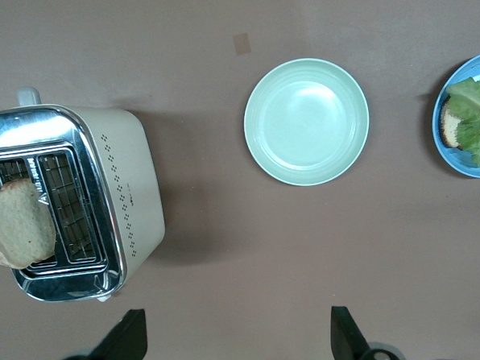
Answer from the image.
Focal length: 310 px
Relative to where the gripper currently aims, the toaster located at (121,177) lies 6.8 in to the left and 2.6 in up.
The remaining forward travel before the fingers are even with the toaster is 9.9 in.
